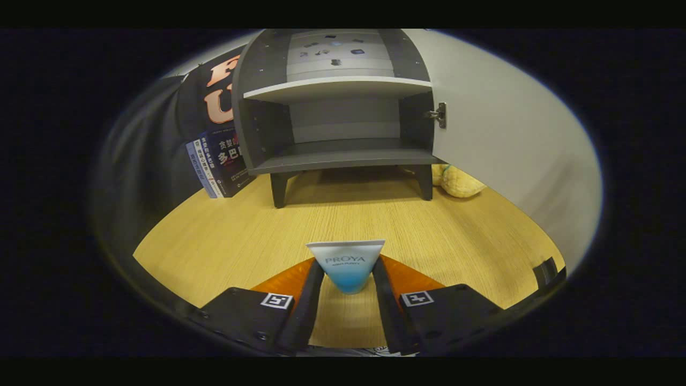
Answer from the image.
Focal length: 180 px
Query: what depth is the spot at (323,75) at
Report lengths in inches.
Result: approximately 20.8 inches
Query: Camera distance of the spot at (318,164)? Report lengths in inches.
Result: approximately 13.9 inches
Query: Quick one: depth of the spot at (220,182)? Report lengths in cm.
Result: approximately 47.4 centimeters
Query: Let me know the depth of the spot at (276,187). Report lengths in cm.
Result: approximately 39.8 centimeters
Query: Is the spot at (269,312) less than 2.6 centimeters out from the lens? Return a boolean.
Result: false
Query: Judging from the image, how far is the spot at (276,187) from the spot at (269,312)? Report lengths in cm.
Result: approximately 37.3 centimeters
